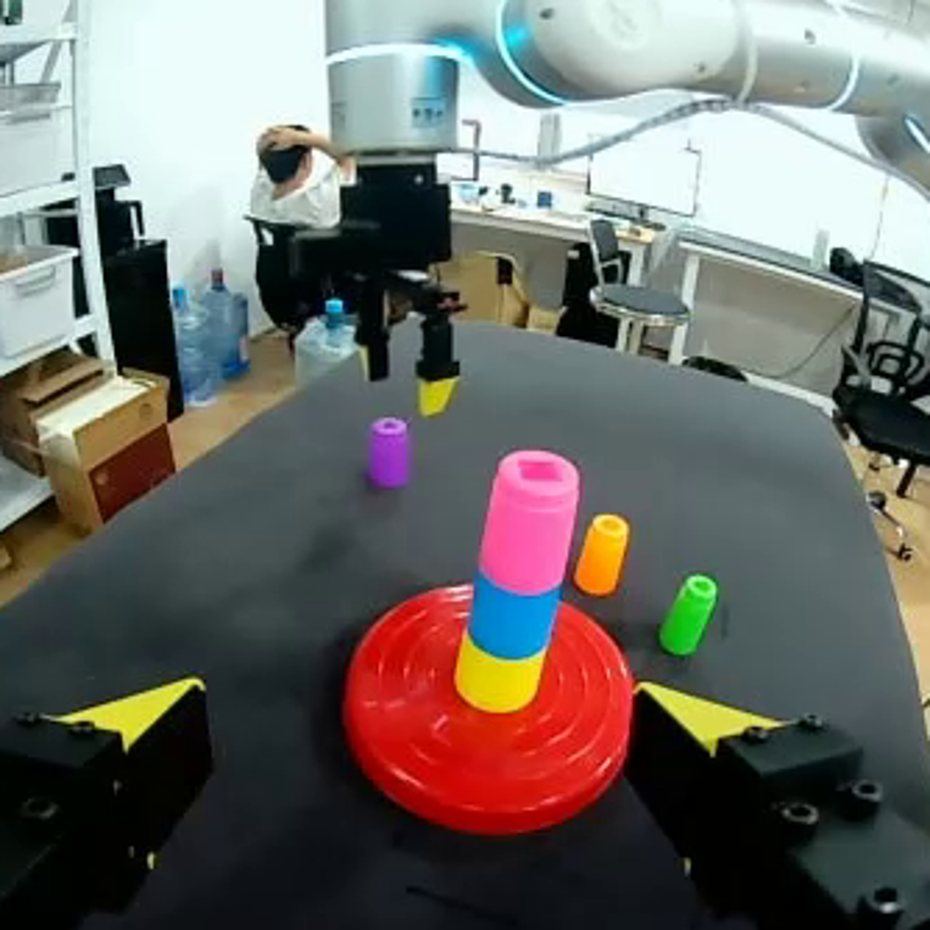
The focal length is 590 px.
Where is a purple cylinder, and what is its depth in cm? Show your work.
Pixel: (388, 441)
Edges: (388, 419), (388, 488)
Apparent size = 488 - 419 = 69 px
Actual size ≈ 6.3 cm
Distance = focal length · actual size / apparent size = 590 · 6.3 / 69 = 53.9 cm
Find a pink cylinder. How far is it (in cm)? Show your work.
Pixel: (530, 522)
Edges: (517, 590), (544, 451)
Apparent size = √((544 - 517)² + (590 - 451)²) = 142 px
Actual size ≈ 6.4 cm
Distance = focal length · actual size / apparent size = 590 · 6.4 / 142 = 26.6 cm
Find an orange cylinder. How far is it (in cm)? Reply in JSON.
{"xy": [605, 544], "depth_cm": 40.5}
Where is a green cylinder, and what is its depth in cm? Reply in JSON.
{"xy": [691, 608], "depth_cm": 35.1}
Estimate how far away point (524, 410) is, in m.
0.691
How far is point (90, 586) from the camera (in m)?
0.385
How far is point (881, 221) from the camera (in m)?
2.247
